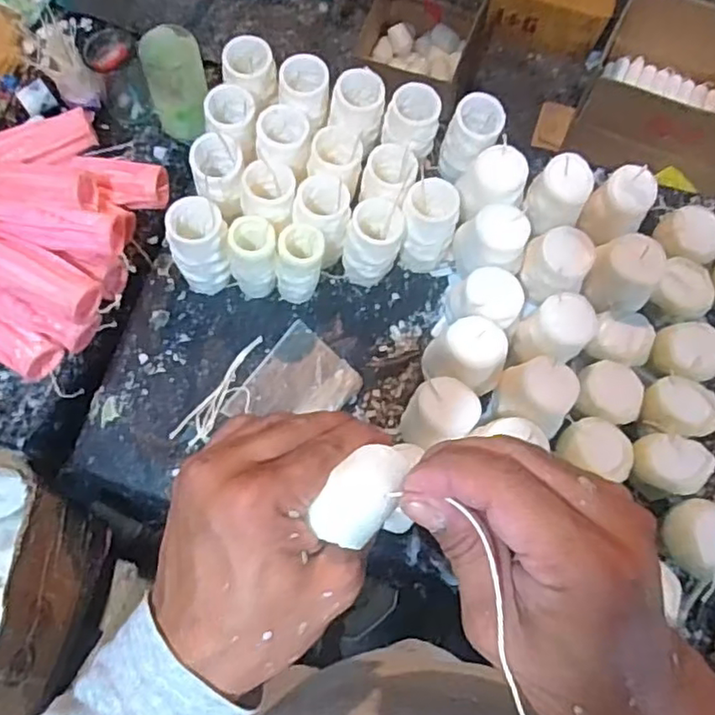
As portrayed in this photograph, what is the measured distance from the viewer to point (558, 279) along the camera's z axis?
69.0 cm

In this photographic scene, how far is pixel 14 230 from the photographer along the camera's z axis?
0.69 m

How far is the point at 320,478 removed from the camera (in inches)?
10.06

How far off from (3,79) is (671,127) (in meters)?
1.13

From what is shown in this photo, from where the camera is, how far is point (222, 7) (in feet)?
6.00

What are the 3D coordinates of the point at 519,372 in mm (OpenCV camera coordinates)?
(170, 15, 659)

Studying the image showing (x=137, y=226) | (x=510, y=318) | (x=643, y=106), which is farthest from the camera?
(x=643, y=106)

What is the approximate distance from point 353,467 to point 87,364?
0.56m

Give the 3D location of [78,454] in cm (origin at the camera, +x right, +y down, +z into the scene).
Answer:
(-30.6, 10.6, 68.7)

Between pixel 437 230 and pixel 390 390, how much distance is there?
19.4 cm

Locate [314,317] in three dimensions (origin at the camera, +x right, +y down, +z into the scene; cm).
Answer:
(-5.2, -4.8, 76.0)

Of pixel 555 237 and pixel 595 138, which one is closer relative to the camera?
pixel 555 237

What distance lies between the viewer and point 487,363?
25.30 inches

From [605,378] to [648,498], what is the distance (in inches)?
6.02

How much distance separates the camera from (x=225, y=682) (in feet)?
0.81

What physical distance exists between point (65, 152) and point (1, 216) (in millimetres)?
136

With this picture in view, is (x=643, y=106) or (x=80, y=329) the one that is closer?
(x=80, y=329)

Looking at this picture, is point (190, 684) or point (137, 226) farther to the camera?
point (137, 226)

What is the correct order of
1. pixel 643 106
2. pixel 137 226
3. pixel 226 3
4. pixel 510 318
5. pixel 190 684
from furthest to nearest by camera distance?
pixel 226 3 → pixel 643 106 → pixel 137 226 → pixel 510 318 → pixel 190 684

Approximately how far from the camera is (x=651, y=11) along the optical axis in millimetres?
1253

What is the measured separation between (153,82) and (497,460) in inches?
28.03

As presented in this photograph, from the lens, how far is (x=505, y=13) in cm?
169.1

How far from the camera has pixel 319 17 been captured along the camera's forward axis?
1790mm
